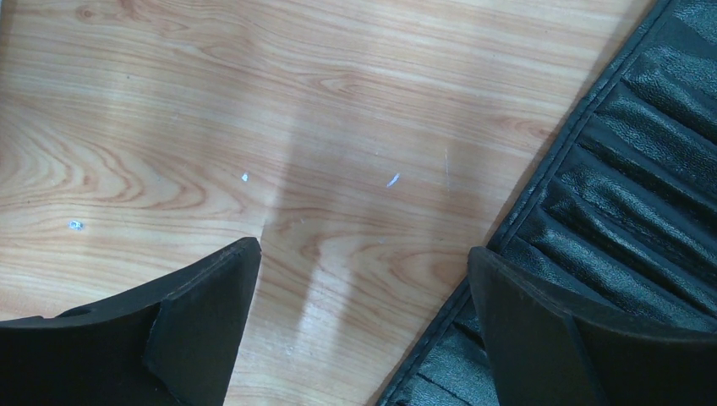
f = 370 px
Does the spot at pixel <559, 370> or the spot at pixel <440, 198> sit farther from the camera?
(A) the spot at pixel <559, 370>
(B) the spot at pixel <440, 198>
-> (B) the spot at pixel <440, 198>
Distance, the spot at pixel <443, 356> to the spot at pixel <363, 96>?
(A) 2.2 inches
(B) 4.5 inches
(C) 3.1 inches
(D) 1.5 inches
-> (B) 4.5 inches
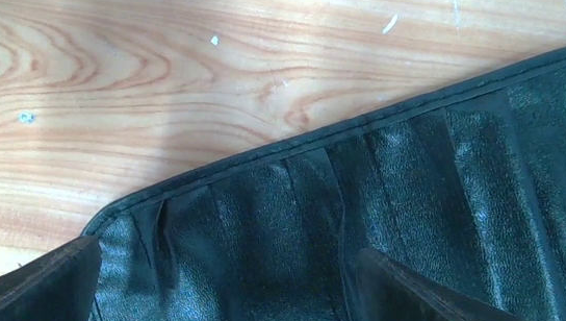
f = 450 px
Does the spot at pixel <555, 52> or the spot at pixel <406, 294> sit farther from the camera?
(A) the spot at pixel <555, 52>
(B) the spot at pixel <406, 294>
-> (A) the spot at pixel <555, 52>
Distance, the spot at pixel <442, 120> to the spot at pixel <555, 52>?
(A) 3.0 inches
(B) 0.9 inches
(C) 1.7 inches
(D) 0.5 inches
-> (C) 1.7 inches
